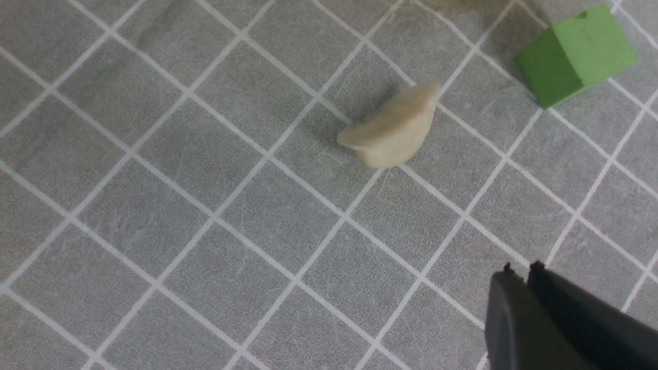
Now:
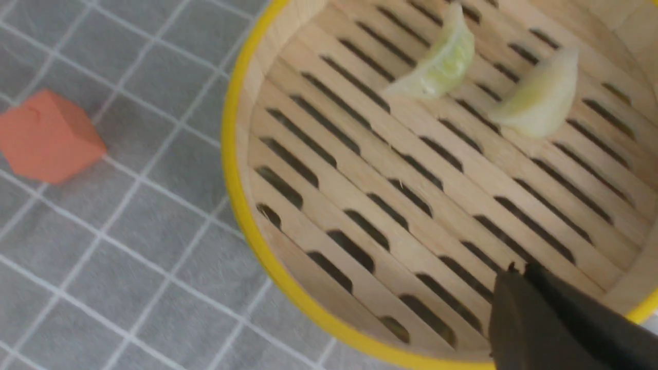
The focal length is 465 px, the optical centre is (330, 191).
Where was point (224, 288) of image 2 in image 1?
out of view
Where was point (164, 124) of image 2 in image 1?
out of view
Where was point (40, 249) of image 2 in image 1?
out of view
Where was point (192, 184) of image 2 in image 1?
out of view
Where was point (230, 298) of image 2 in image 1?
out of view
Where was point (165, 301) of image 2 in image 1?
out of view
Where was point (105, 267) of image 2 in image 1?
out of view
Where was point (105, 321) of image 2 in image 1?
out of view
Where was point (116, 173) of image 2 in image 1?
out of view
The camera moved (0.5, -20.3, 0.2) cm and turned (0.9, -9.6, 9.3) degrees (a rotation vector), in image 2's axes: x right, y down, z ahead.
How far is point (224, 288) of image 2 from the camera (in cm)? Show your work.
Same point in image 1: out of view, so can't triangulate
Depth ≈ 26.1 cm
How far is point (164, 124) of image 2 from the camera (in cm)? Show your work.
Same point in image 1: out of view, so can't triangulate
Depth ≈ 28.6 cm
